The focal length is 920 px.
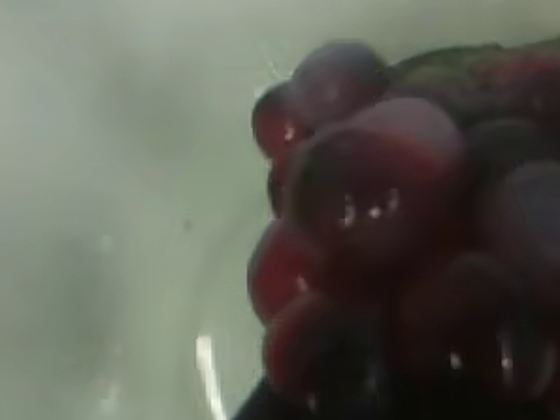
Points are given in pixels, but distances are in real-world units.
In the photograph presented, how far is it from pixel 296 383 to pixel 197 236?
13.5 cm

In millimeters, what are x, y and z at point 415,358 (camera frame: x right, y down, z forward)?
(14, 15, 93)

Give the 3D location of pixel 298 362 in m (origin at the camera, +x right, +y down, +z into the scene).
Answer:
(0.002, 0.016, 0.096)

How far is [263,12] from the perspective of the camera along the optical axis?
225 mm

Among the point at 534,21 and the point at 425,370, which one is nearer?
the point at 425,370

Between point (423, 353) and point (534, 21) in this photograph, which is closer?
point (423, 353)

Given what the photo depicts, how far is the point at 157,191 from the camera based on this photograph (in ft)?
0.759

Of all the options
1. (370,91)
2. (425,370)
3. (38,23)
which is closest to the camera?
(425,370)

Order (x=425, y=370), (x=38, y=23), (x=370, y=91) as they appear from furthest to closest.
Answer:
1. (x=38, y=23)
2. (x=370, y=91)
3. (x=425, y=370)

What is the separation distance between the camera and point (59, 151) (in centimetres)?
22.1

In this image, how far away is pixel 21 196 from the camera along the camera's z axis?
0.719 ft

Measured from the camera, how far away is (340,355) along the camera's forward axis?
94mm

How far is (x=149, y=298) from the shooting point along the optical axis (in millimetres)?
233

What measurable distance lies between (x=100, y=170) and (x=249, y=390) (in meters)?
0.063

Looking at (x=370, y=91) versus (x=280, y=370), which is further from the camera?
(x=370, y=91)

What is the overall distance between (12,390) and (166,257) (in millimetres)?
45

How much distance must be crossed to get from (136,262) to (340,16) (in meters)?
0.078

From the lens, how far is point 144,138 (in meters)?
0.228

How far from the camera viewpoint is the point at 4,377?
0.217m

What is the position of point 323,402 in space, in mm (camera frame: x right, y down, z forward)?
(5, 20, 99)

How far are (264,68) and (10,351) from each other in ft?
0.286

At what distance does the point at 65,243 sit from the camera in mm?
225
